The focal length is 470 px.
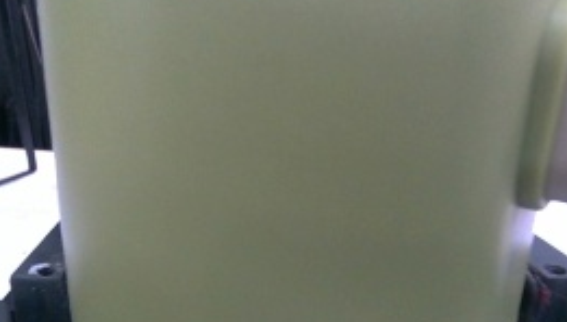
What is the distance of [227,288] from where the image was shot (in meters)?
0.05

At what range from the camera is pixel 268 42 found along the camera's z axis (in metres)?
0.05

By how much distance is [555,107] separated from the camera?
0.184ft

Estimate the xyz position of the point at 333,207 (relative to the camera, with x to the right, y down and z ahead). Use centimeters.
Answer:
(0.5, 0.5, 5.2)

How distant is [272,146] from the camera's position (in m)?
0.05

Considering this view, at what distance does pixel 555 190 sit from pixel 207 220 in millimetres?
40

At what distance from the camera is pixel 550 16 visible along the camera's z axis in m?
0.06

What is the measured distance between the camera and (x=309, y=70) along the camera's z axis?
49mm

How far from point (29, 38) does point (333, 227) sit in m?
1.48

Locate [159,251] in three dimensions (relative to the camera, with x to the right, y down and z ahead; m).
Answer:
(-0.014, 0.010, 0.053)

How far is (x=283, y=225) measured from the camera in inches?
2.06

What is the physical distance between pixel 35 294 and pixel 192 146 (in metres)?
0.04

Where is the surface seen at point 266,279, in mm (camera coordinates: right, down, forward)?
(-2, 14, 54)

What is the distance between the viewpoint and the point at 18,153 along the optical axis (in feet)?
1.84

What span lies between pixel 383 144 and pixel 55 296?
5.4 cm

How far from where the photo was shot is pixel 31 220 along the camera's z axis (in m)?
0.34

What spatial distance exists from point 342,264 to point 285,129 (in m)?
0.02
